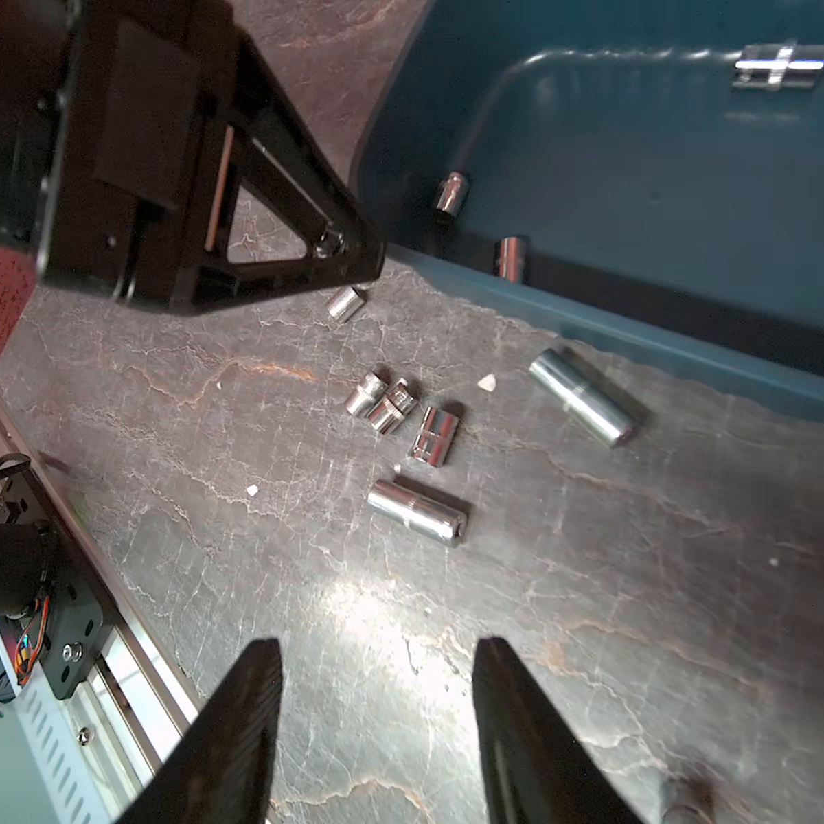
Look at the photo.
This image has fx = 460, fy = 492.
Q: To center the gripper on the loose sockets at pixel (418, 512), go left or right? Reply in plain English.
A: My answer: right.
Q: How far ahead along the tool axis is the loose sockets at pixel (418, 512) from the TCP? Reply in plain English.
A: Approximately 114 mm.
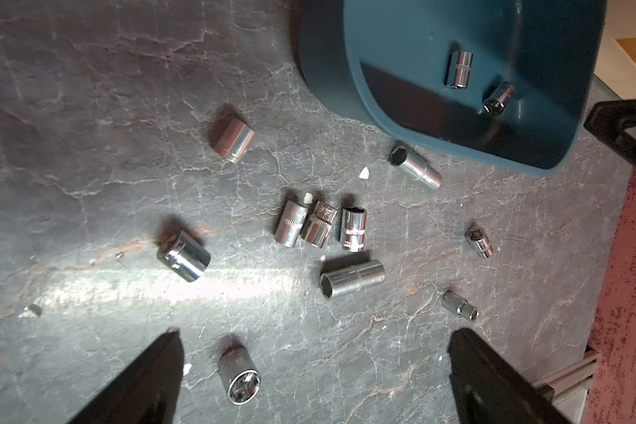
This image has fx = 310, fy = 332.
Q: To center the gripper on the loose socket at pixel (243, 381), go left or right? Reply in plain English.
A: My answer: left.
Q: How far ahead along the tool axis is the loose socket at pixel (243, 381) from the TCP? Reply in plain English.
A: Approximately 45 mm.
